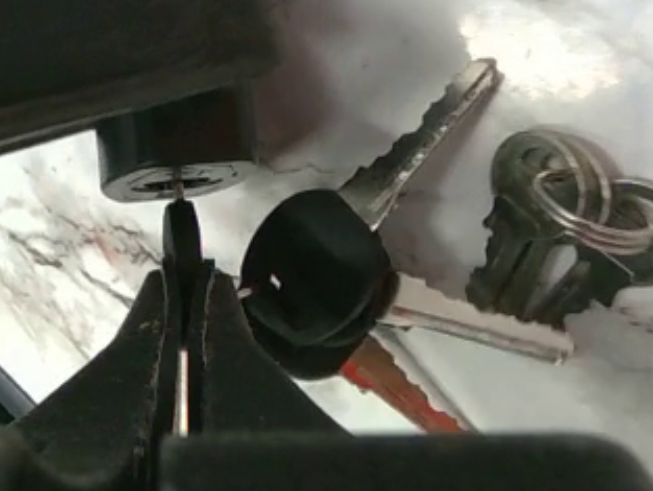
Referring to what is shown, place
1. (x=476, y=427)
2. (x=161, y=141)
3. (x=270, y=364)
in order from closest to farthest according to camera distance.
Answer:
(x=270, y=364), (x=161, y=141), (x=476, y=427)

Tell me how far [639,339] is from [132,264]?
13.9 cm

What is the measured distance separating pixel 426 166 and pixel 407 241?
0.057 ft

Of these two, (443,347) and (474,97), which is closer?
(474,97)

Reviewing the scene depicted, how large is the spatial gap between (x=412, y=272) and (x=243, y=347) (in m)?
0.072

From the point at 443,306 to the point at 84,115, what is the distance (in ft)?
0.268

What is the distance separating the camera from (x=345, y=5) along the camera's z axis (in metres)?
0.161

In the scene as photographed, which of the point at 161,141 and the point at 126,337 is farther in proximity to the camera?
the point at 161,141

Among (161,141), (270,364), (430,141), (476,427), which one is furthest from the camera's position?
(476,427)

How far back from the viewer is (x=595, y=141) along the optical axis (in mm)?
141

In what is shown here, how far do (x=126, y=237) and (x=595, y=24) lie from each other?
0.474ft

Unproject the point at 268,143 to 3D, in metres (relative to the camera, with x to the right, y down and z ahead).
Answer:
(-0.013, -0.023, 0.186)

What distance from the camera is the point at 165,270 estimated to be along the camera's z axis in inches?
5.64

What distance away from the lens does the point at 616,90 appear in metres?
0.136

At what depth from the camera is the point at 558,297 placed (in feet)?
0.508

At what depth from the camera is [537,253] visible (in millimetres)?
154

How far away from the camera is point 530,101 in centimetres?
14.5

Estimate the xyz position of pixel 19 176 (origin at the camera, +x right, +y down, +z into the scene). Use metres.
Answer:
(-0.100, -0.022, 0.258)

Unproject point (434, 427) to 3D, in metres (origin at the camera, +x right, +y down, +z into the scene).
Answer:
(0.022, 0.038, 0.178)

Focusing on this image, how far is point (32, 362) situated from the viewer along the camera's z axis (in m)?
0.293

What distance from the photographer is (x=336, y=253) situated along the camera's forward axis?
0.156m

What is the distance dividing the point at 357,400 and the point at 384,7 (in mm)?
90
